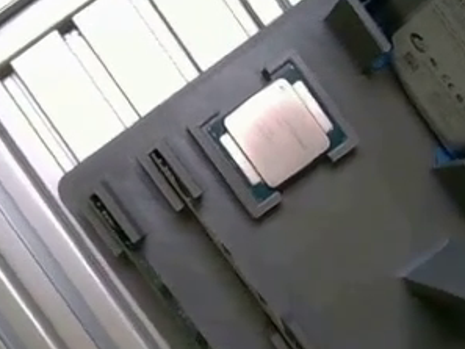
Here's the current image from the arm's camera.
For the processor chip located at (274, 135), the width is 0.049 meters.
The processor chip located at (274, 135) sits 0.299 meters from the camera.
